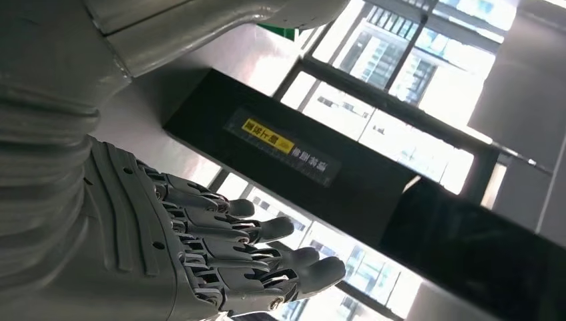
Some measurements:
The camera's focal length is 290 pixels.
Q: is point x=247, y=101 nearer to camera compared to point x=478, y=235
True or false?
A: false
Q: The post @ x=321, y=174 — depth? Use a full sentence.
A: Relative to the camera, the post @ x=321, y=174 sits at a depth of 472 millimeters.
Q: If you measured straight from the post @ x=321, y=174 to point x=127, y=144 with a ruler, what would you get? Use a full sentence.
A: Between the post @ x=321, y=174 and point x=127, y=144, the distance is 321 millimeters.
Q: How far is point x=392, y=235 to point x=324, y=210? Use a full sentence.
A: Between point x=392, y=235 and point x=324, y=210, the distance is 107 millimeters.
Q: Based on this photo, what's the distance between point x=462, y=202 and point x=247, y=101? Use a full sentence.
A: The distance of point x=462, y=202 from point x=247, y=101 is about 394 millimeters.
Q: What's the distance to point x=462, y=202 from the camera position? Use a full sentence.
A: From the viewpoint of this photo, point x=462, y=202 is 444 millimeters away.
Q: Tell me the distance from the viewpoint to point x=324, y=210. Use a full sentence.
A: Judging by eye, point x=324, y=210 is 449 millimeters from the camera.
